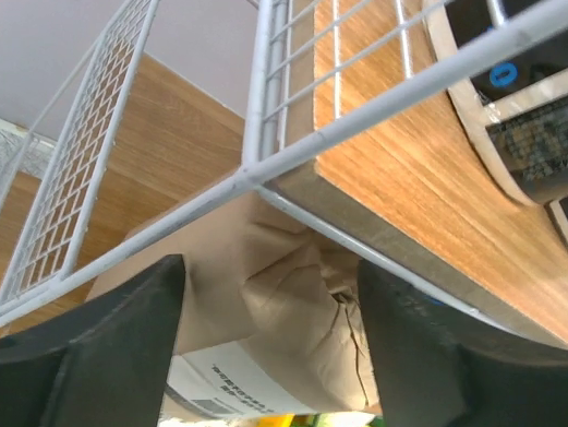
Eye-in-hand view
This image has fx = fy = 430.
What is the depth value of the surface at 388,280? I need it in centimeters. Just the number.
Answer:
11.8
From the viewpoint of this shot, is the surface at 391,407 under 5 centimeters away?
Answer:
No
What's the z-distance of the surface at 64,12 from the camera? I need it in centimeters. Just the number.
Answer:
33.6
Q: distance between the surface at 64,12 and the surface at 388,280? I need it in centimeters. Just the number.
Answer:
34.9
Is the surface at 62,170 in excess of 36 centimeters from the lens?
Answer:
No
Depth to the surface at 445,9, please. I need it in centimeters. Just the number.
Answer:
14.9
